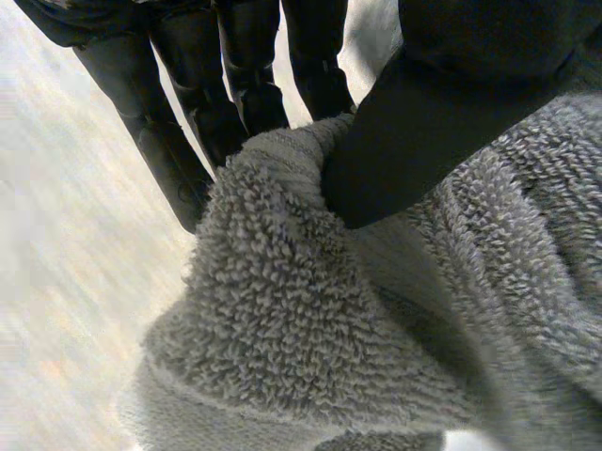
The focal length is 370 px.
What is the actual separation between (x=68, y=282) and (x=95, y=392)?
0.469ft

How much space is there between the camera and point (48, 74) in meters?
0.452

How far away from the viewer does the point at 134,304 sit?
48.1cm

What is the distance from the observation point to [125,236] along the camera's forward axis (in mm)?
480

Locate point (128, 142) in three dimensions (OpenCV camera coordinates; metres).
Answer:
(-0.229, -0.114, 0.485)

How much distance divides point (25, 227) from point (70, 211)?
0.050 meters

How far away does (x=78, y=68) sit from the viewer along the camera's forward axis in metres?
0.466

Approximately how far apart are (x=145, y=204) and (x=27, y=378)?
247mm

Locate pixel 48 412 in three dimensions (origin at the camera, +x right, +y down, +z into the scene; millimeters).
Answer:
(-305, 221, 440)

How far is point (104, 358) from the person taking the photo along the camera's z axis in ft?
1.528

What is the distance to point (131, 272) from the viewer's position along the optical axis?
0.481 metres

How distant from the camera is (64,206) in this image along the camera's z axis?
45.4cm

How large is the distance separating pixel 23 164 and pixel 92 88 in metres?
0.127

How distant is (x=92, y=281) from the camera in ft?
1.521
